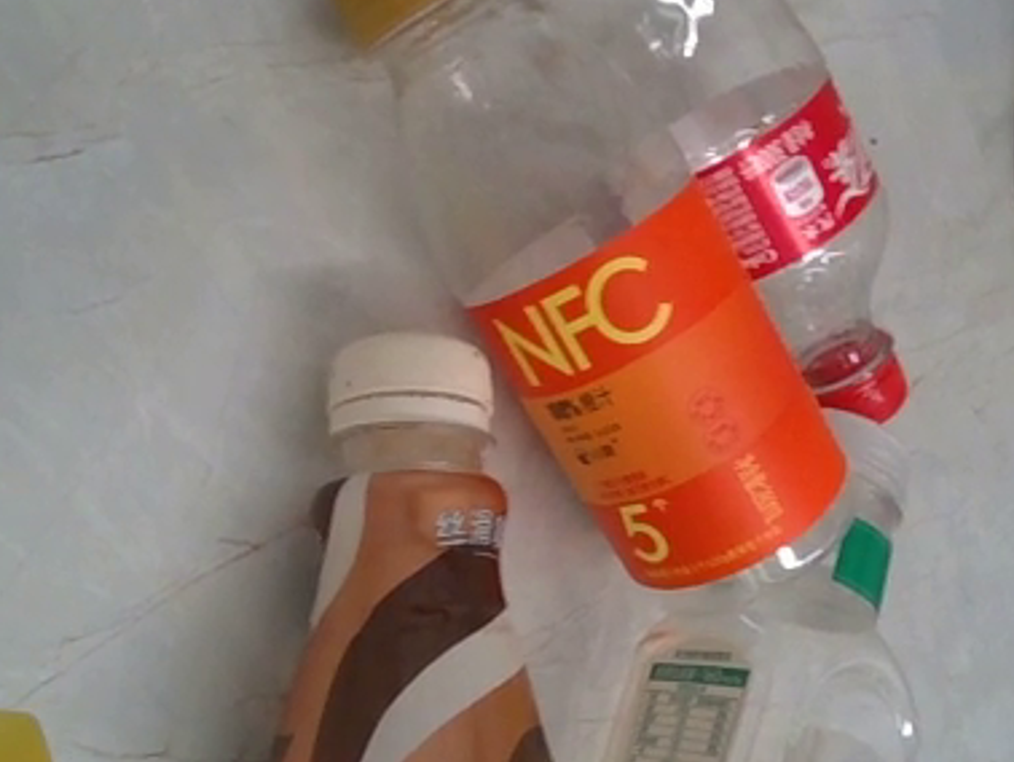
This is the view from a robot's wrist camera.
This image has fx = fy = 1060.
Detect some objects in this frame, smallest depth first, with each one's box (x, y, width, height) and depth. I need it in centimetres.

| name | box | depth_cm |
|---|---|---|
| orange label bottle | [469, 185, 376, 403] | 20.9 |
| clear bottle red label | [697, 83, 183, 196] | 24.5 |
| clear bottle green cap | [834, 521, 59, 88] | 25.8 |

